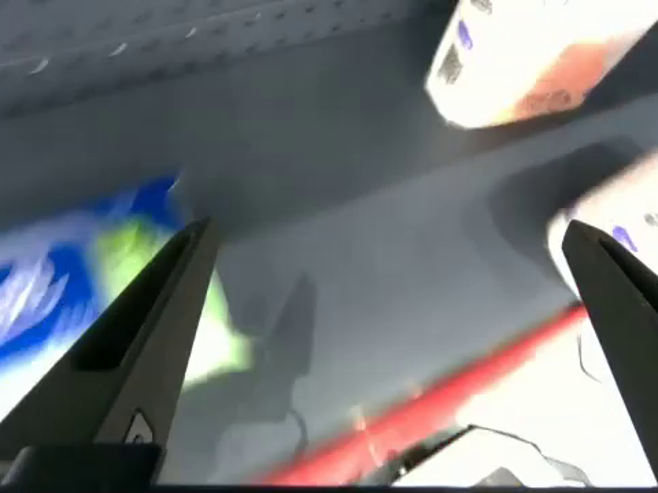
Which is nearer to us in this shot, point column 130, row 415 or the wipes pack seen at column 33, row 308? Tell me briefly. Pretty sure it's point column 130, row 415.
Which object has the greater depth, point column 262, row 174 or point column 48, row 421? Tell me briefly. Point column 262, row 174, by depth.
Find the distance between point column 214, row 145 and the camera. Give it in inches. Tell me briefly. That's 12.8 inches.
Give me the depth of point column 252, row 469. Give it in inches. Tell me briefly. It's 9.5 inches away.
Camera distance of point column 332, row 318, in inches? Tell me briefly. The depth is 11.1 inches.
What's the spatial distance between point column 252, row 469 and the wipes pack seen at column 33, row 308, in inches? Tell me briefly. They're about 5.3 inches apart.
What depth does the camera see point column 305, row 369 at, in inches? Tell me briefly. I'd estimate 10.5 inches.
